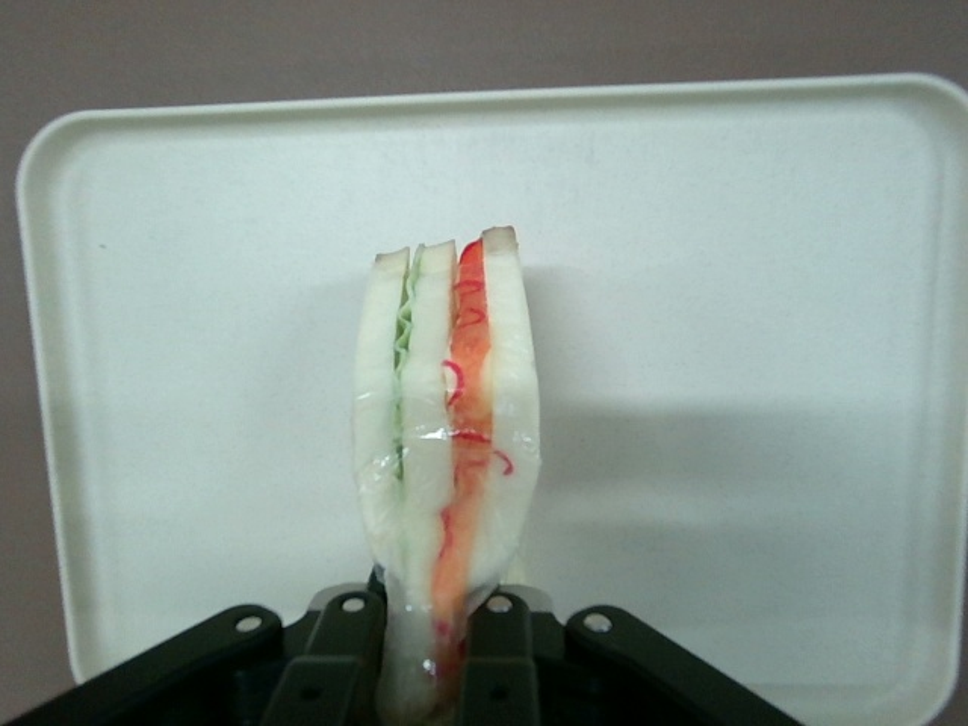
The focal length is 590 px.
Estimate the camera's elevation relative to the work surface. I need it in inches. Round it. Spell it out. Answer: Ten inches.
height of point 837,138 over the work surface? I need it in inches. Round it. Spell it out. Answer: Zero inches.
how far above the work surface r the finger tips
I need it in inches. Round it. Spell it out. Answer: Three inches.
